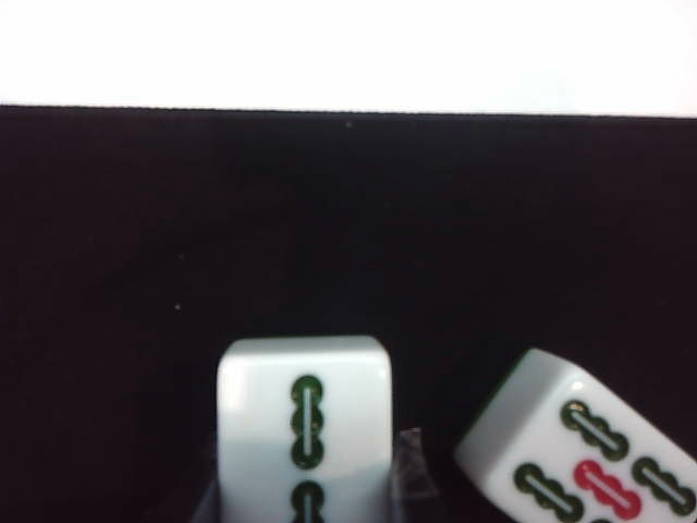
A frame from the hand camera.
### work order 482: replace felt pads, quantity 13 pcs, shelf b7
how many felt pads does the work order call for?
it calls for 13 pcs.

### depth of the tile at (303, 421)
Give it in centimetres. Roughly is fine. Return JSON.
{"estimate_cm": 9}

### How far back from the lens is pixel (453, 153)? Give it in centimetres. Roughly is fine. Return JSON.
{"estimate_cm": 12}

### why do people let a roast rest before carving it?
resting helps the meat hold on to its juices when you cut it.

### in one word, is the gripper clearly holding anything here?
no

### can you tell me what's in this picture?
two white mahjong tiles with bamboo-style markings sit near the bottom of the frame on a dark surface, with a bright white area along the top.

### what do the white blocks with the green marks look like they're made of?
they look like they're made of smooth, glossy plastic.

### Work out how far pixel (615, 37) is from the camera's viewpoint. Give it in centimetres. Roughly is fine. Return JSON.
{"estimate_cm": 13}

